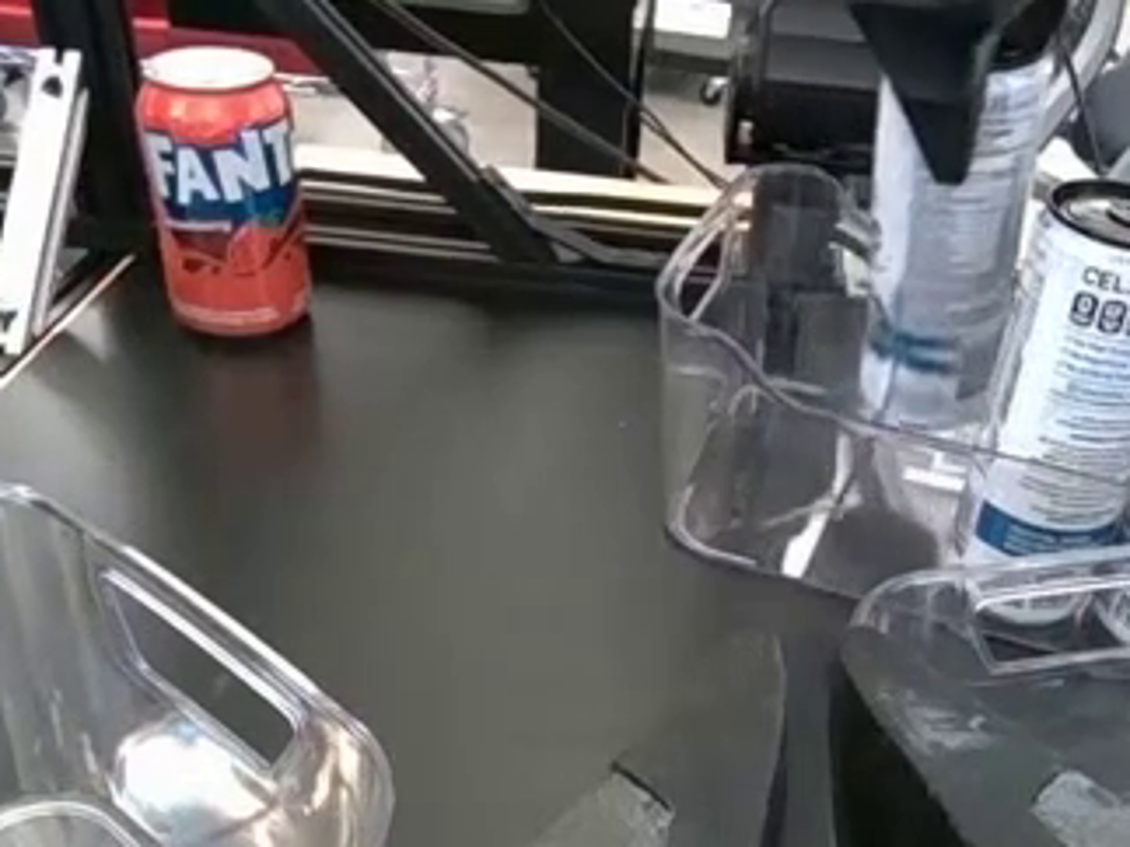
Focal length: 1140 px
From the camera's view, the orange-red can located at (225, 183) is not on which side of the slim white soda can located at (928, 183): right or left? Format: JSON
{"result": "right"}
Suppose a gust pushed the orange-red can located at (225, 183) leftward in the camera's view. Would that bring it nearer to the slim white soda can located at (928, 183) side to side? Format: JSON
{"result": "no"}
